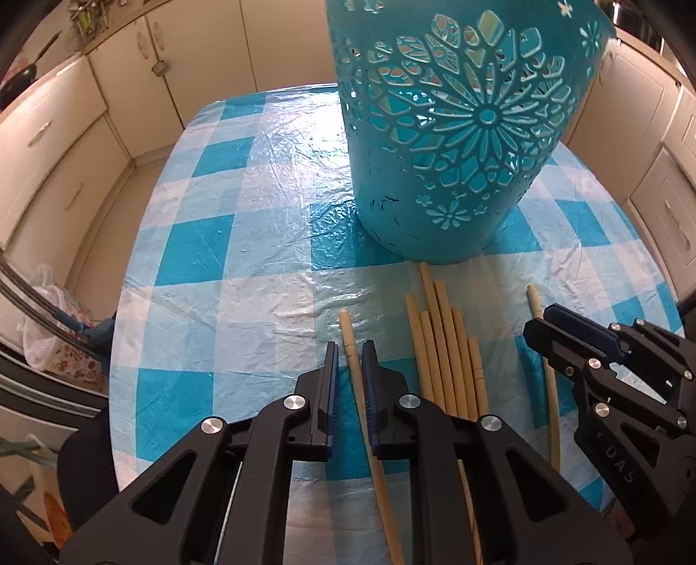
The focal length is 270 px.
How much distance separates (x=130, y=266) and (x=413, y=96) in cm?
21.2

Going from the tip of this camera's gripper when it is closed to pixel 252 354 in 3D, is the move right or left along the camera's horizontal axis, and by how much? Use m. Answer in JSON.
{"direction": "left", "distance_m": 0.048}

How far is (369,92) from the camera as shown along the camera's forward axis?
0.080 m

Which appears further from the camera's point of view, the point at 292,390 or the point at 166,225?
the point at 166,225

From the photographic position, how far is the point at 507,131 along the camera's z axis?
0.068 m

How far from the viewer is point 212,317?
0.453ft

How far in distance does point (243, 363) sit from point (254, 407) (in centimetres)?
2.3

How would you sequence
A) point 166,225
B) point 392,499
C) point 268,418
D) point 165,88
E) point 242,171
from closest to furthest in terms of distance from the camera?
1. point 268,418
2. point 392,499
3. point 166,225
4. point 242,171
5. point 165,88

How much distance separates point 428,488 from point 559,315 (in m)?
0.129

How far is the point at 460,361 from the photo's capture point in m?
0.120

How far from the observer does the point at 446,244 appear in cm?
13.4

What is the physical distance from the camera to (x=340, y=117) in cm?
24.2

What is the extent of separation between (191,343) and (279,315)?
0.055 metres

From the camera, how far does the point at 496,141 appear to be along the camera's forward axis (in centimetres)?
7.3

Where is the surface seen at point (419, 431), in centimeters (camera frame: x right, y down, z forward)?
(2.0, 4.0, 6.2)

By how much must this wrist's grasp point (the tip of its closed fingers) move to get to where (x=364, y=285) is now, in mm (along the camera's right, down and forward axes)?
(11, -33, 17)

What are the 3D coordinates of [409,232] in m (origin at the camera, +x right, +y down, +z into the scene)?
(0.033, -0.026, 0.135)

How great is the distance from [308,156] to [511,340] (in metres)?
0.204

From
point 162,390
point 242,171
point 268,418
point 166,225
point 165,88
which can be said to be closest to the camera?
point 268,418

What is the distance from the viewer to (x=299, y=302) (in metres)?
0.143

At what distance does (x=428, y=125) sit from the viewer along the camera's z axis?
7.7 cm

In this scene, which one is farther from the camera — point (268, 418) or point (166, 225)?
point (166, 225)

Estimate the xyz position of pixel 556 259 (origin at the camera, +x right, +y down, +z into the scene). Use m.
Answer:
(0.156, -0.017, 0.153)

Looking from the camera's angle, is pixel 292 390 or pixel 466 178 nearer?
pixel 466 178

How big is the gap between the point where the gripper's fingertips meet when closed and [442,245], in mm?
75

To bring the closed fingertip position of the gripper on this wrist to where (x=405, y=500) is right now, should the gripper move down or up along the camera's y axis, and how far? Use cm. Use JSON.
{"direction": "down", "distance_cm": 6.5}

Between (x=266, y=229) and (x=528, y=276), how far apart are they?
0.178 meters
